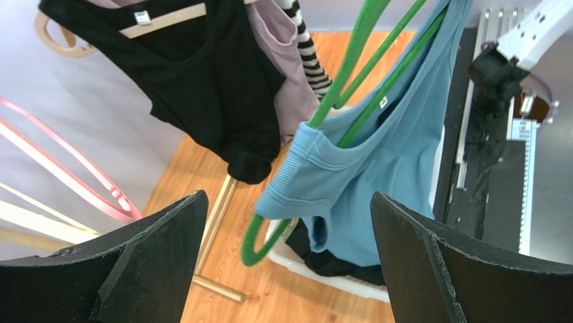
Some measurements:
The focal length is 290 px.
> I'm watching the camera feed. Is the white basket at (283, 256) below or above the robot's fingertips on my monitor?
below
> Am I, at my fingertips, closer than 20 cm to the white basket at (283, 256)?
no
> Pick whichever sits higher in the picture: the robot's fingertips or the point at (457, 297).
the robot's fingertips
